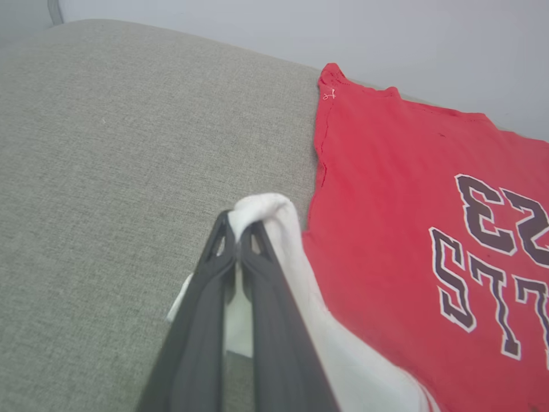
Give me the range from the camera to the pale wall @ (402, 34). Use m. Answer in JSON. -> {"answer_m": 0.50}
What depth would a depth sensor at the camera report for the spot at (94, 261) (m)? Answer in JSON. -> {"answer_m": 0.15}
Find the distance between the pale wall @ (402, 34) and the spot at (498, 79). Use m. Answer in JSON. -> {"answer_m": 0.20}
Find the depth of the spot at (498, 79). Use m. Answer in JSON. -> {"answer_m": 0.53}
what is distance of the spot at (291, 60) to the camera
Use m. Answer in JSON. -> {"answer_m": 0.56}
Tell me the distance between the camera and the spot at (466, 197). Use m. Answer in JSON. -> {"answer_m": 0.26}
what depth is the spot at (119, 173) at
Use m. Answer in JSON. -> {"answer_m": 0.19}
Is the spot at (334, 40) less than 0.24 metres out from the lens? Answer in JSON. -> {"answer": false}
